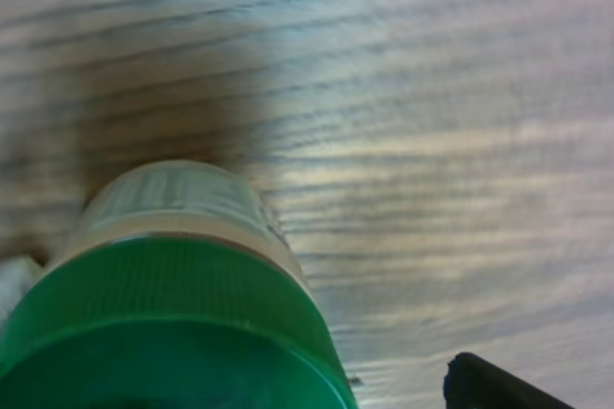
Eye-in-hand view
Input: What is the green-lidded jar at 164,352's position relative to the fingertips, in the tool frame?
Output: In the tool frame, the green-lidded jar at 164,352 is offset from the fingertips by 0.011 m left, 0.029 m up and 0.026 m back.
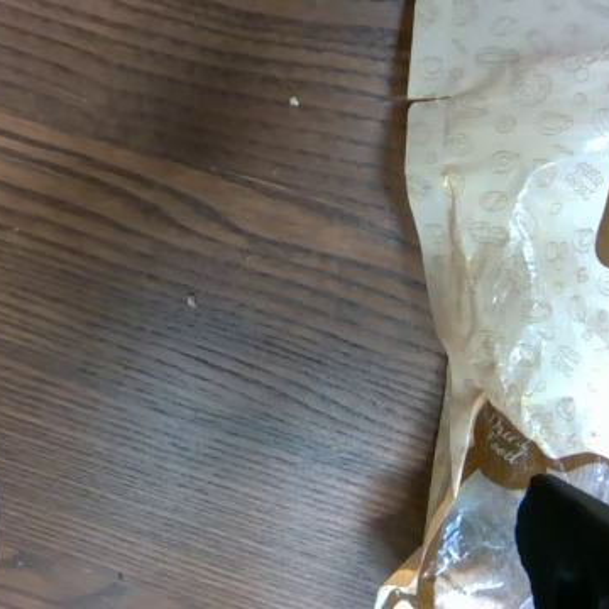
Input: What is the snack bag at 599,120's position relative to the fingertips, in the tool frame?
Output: In the tool frame, the snack bag at 599,120 is offset from the fingertips by 0.072 m right, 0.057 m up and 0.046 m forward.
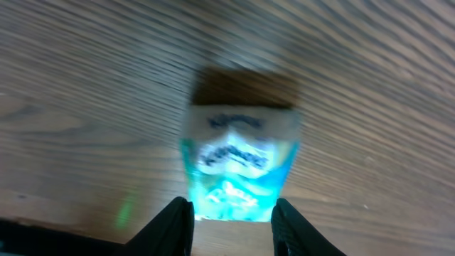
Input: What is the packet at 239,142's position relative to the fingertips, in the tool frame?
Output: In the tool frame, the packet at 239,142 is offset from the fingertips by 0.005 m right, 0.027 m up and 0.010 m forward.
